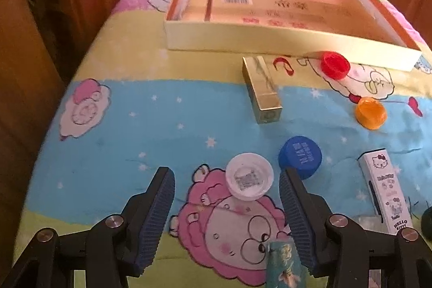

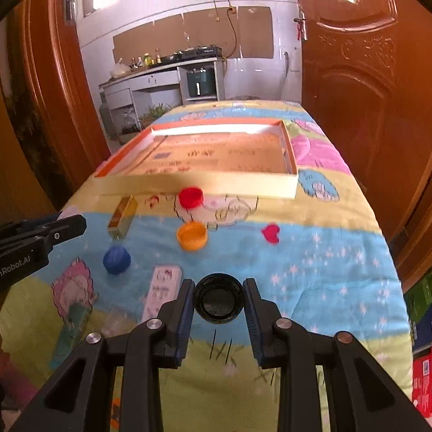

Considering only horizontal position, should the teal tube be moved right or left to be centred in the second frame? Right.
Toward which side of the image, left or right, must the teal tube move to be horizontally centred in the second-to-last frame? Left.
